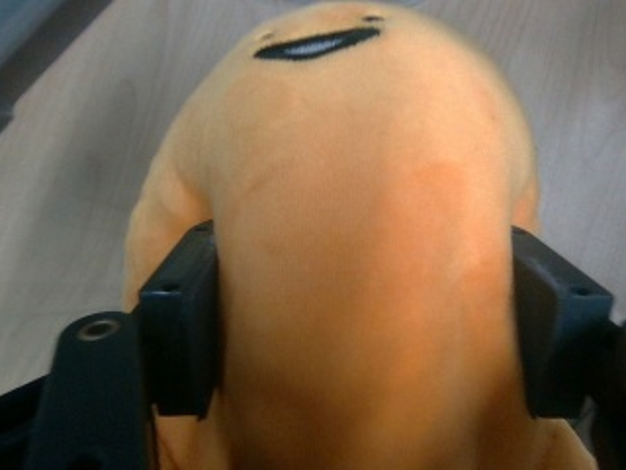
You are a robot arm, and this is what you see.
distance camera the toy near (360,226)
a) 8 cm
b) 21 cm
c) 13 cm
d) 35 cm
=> a
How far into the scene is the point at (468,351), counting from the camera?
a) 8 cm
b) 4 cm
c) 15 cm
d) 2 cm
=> a
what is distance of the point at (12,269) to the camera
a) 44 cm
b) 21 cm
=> b
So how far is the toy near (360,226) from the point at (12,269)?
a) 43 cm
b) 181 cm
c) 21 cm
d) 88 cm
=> c
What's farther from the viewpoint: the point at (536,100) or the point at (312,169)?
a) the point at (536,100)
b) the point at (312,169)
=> a
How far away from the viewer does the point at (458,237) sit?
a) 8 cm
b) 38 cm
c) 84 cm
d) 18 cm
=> a
